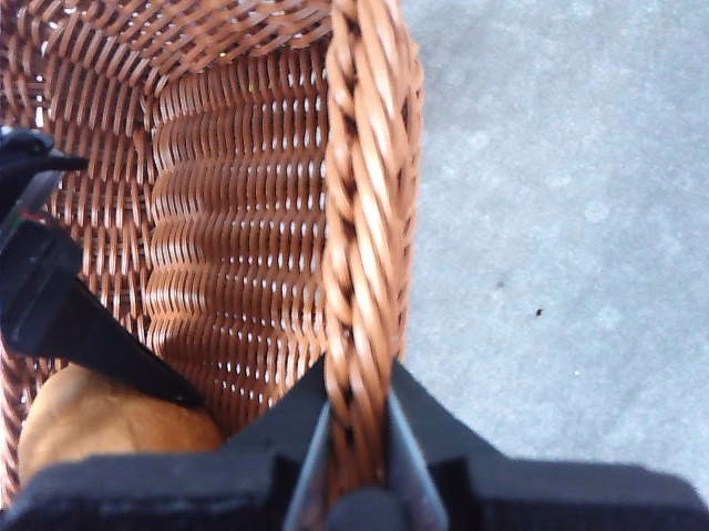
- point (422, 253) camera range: 11.7 in
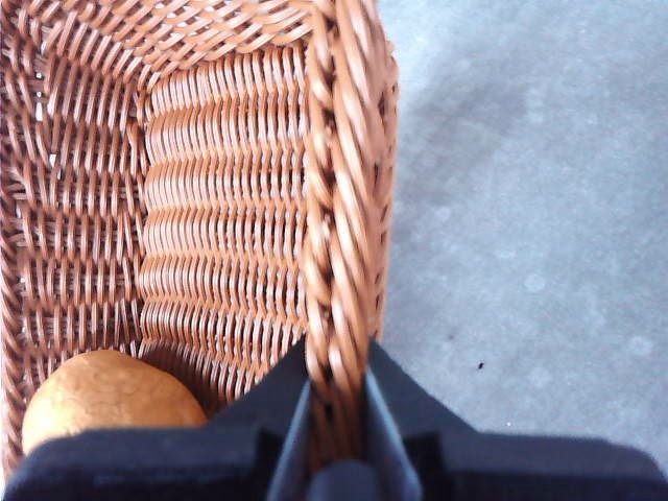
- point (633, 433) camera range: 9.7 in
